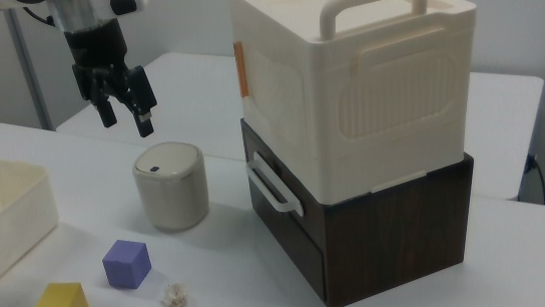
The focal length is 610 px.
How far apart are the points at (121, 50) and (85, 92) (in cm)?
11.8
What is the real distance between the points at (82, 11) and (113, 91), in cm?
11.9
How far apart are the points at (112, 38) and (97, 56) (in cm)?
3.2
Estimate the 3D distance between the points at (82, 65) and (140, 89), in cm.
8.6
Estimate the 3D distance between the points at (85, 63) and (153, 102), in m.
0.105
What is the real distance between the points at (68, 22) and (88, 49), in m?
0.043
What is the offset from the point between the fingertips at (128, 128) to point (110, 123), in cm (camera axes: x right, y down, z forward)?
-3.3, -1.1, 2.6
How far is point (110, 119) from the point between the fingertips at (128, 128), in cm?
4.4
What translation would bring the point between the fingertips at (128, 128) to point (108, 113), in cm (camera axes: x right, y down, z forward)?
-3.4, -2.5, 2.0
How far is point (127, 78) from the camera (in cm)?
82.0
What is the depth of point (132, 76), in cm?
81.9
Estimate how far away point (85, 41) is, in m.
0.807
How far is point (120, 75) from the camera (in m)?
0.837
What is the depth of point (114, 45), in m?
0.825
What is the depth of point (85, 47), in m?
0.812
